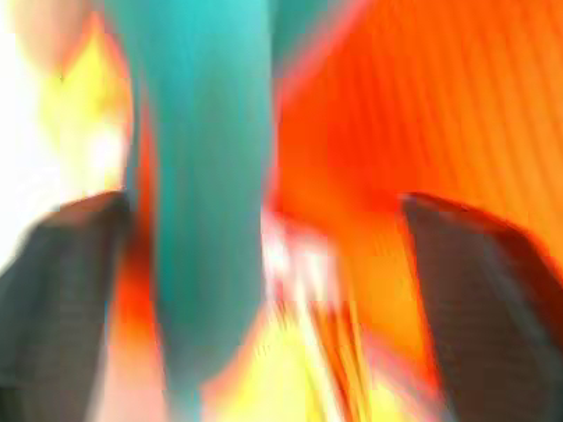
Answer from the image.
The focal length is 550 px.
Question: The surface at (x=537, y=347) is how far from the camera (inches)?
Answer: 2.6

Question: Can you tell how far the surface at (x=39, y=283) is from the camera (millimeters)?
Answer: 66

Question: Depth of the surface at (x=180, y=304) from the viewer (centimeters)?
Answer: 9.5

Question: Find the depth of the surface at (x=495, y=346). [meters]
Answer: 0.073

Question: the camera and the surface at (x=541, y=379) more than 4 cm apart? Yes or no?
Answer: yes

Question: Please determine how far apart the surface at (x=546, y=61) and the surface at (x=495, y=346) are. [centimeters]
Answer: 6.9

